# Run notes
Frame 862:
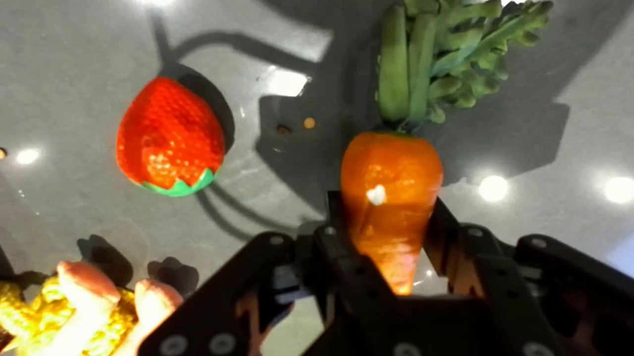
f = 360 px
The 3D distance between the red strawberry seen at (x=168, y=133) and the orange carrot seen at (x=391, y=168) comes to 8.8 cm.
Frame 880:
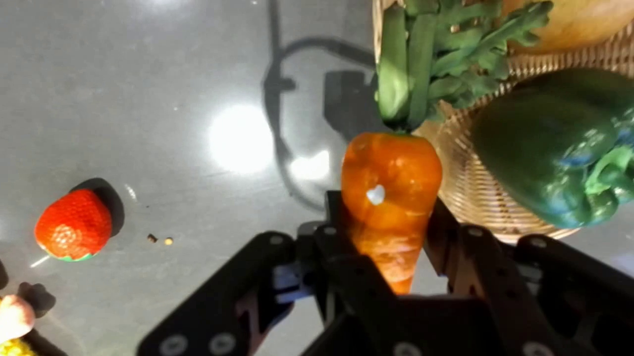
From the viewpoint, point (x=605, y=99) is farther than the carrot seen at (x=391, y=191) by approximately 3.7 cm.
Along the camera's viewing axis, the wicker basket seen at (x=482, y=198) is 23.9 cm out.
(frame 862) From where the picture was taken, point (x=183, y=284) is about 22.7 cm away.
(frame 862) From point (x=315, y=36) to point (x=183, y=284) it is 16.7 cm.
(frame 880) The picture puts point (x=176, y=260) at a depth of 29.5 cm.
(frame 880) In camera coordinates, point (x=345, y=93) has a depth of 25.4 cm.
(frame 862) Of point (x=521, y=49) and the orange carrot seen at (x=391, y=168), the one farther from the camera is point (x=521, y=49).
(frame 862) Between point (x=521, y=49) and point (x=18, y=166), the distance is 26.0 cm.
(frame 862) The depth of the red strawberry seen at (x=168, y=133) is 14.3 cm.
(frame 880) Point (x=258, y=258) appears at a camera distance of 10.8 cm.
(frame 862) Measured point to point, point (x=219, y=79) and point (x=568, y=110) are 16.7 cm apart.
